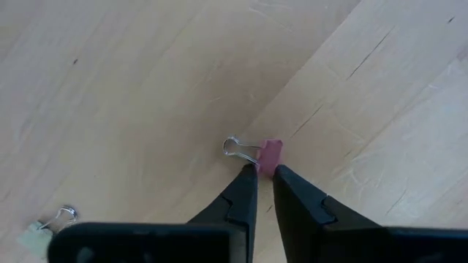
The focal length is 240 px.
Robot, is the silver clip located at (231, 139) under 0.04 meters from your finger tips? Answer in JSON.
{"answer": true}
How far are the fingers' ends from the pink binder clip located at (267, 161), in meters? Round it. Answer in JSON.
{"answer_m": 0.01}
